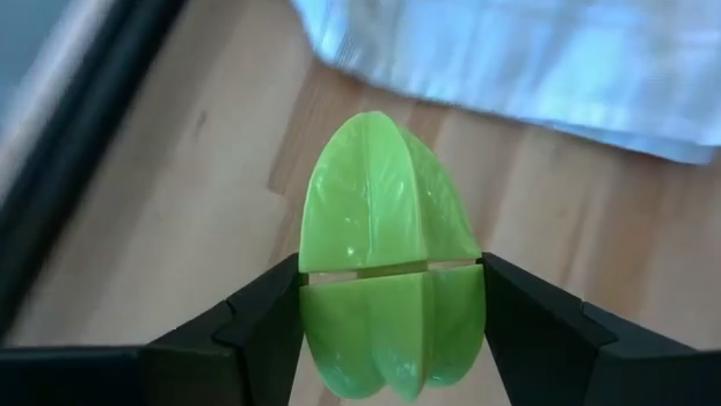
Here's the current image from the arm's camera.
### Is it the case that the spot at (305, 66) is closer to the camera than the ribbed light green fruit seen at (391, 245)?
No.

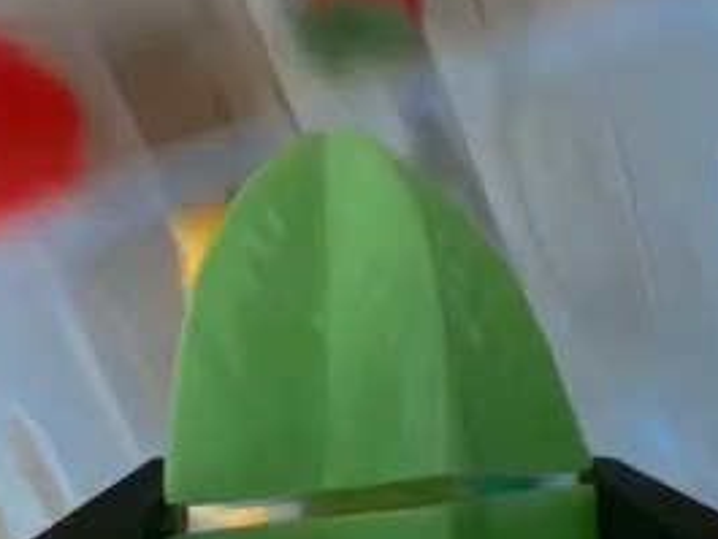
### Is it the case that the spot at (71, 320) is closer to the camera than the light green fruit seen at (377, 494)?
No.

